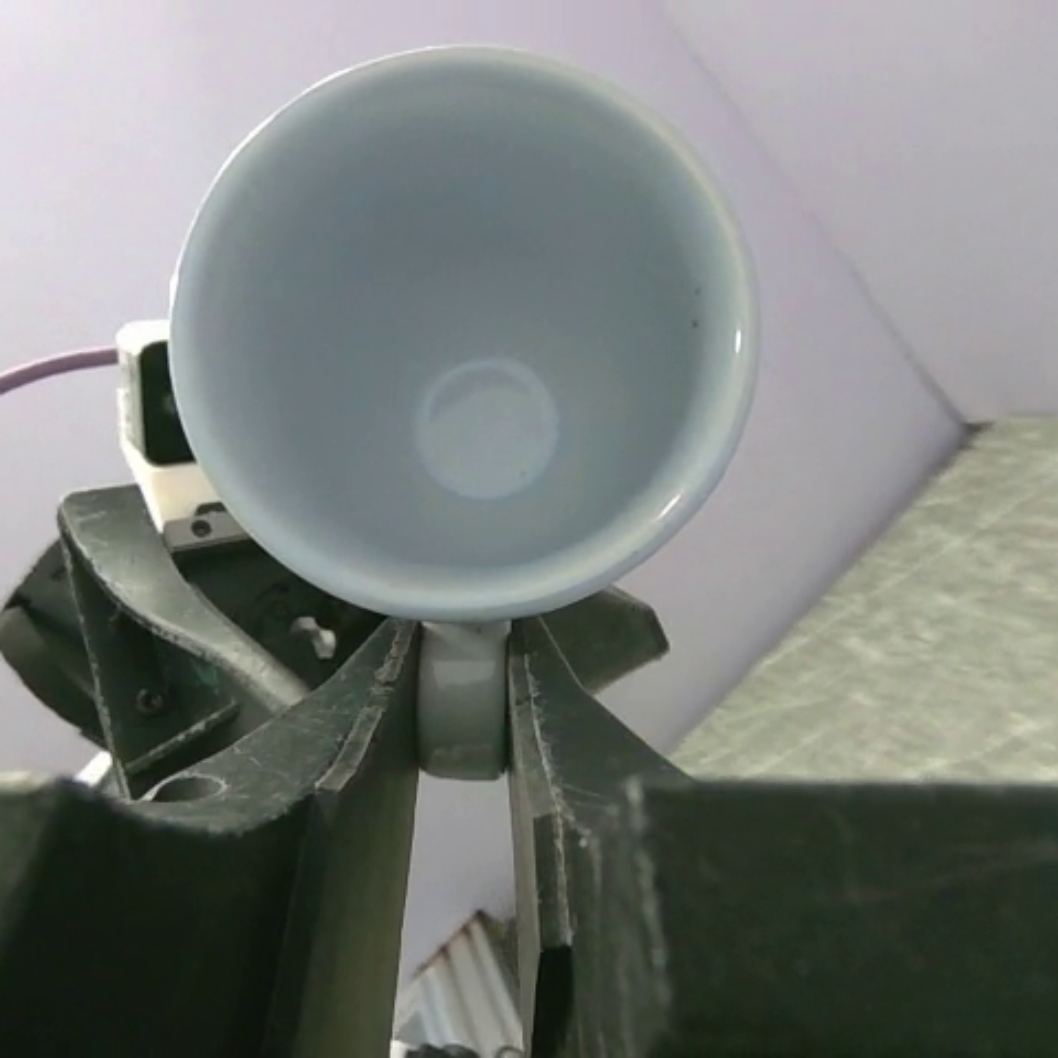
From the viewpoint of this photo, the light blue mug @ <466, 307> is 16.6 centimeters away.
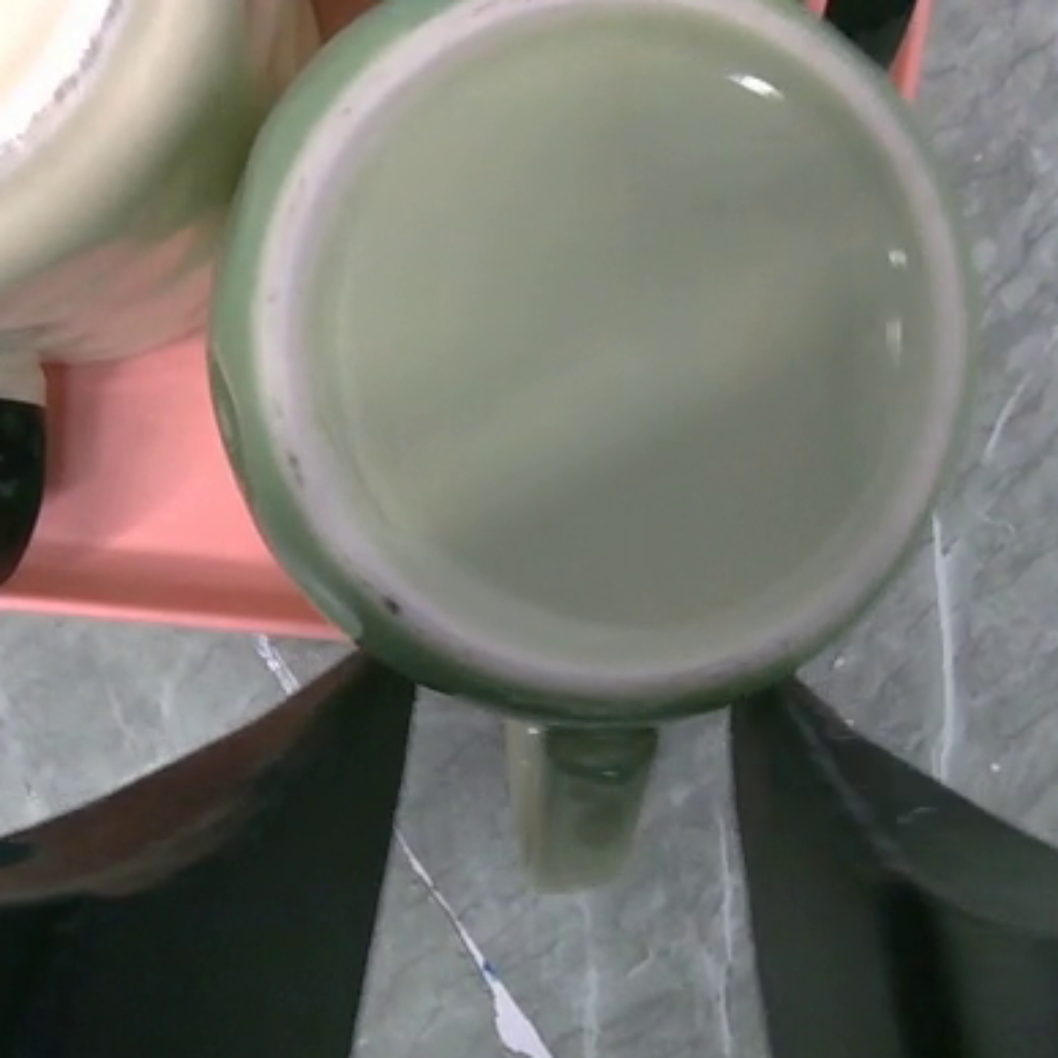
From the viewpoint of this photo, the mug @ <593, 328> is 10.4 centimeters away.
